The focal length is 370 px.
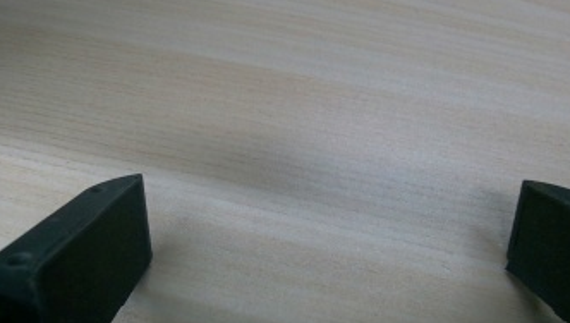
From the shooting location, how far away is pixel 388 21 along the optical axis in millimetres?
163

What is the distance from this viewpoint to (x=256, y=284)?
0.363 feet

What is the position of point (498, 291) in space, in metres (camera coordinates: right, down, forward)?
(0.063, 0.038, 0.108)

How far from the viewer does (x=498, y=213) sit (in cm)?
12.0

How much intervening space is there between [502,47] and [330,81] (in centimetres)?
7.6

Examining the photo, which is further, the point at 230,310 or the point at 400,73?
the point at 400,73

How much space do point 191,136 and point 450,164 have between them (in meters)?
0.092

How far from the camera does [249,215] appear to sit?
0.397 ft

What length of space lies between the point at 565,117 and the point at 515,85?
0.070 ft

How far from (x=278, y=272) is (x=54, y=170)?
8.5 centimetres

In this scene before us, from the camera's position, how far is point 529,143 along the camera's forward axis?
0.132 metres

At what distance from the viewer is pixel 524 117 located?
138 mm

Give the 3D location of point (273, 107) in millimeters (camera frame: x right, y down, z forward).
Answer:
(-4, -20, 141)

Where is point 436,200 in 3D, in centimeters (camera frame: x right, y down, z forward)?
(5.0, 1.3, 12.2)

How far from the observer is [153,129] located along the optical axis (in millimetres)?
137

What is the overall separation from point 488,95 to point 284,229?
9.5cm

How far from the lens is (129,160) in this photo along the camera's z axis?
131mm

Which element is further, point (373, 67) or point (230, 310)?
point (373, 67)

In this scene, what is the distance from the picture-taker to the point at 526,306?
0.106m
